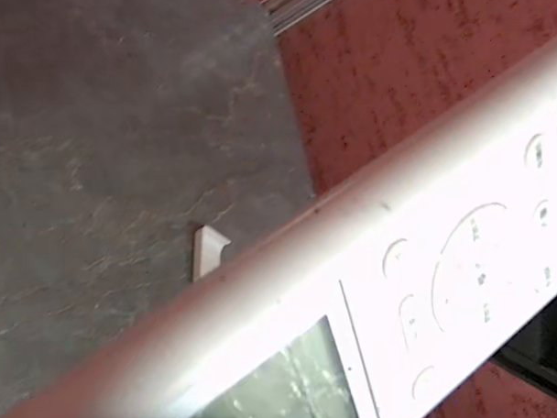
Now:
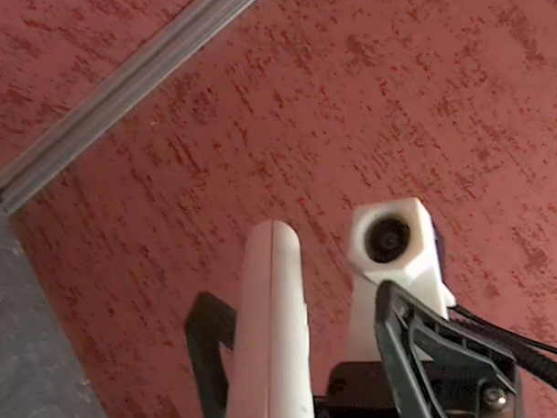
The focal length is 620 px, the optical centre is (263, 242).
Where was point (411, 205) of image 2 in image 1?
moved
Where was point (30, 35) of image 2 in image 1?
out of view
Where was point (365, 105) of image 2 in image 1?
out of view
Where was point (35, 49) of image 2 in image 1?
out of view
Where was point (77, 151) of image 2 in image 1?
out of view
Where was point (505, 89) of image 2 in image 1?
out of view
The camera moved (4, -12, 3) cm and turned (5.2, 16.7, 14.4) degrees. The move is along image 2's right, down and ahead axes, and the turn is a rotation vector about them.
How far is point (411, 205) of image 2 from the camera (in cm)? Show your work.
Match in image 1: it moved, so can't triangulate
Depth by eye ≈ 26.8 cm
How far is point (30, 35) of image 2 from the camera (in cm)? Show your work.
Match in image 1: out of view, so can't triangulate
Depth by eye ≈ 60.3 cm
